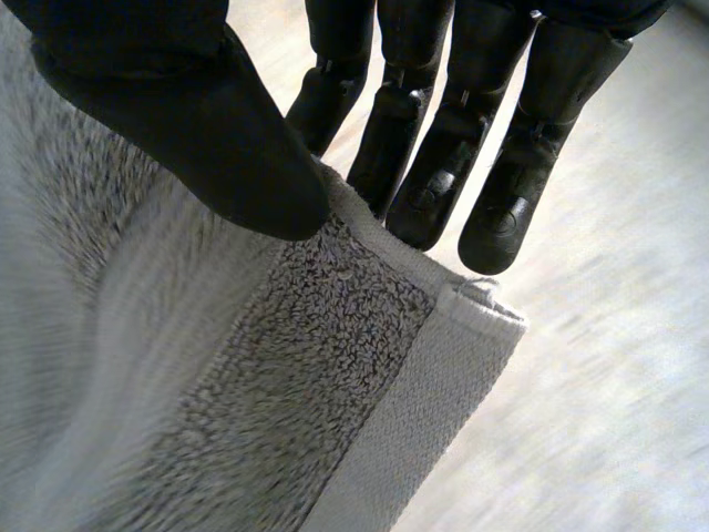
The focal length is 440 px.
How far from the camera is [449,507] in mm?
559

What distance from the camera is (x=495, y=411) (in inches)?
23.98

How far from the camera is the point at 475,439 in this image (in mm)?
594
